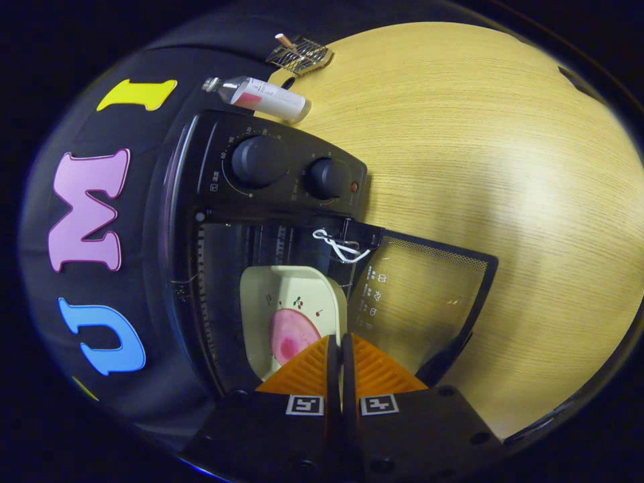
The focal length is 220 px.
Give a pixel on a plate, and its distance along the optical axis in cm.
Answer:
(306, 288), 18.4 cm

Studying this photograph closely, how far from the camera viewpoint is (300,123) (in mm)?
324

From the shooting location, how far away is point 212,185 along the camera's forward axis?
11.3 centimetres

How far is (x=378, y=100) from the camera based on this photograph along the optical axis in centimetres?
21.9

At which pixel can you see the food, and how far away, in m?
(292, 335), 0.190 m

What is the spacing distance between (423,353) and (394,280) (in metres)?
0.105

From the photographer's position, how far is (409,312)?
208 millimetres

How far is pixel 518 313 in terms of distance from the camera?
133 millimetres

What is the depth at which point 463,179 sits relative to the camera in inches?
6.69

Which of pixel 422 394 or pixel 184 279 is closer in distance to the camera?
pixel 422 394

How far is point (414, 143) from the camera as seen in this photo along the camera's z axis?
0.199m

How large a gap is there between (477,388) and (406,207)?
10.18 inches

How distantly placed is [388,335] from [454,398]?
0.187 m

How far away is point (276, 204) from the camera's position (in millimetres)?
148

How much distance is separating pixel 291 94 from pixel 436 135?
0.805 feet

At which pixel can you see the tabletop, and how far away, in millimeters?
(508, 167), 135 millimeters

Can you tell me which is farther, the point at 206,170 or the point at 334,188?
the point at 334,188

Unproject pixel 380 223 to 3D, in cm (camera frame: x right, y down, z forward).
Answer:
(6.4, -2.3, 23.8)

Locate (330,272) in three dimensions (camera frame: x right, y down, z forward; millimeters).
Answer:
(8, 35, 216)

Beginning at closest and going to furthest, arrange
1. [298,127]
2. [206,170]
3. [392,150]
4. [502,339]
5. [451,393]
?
[451,393] → [206,170] → [502,339] → [392,150] → [298,127]
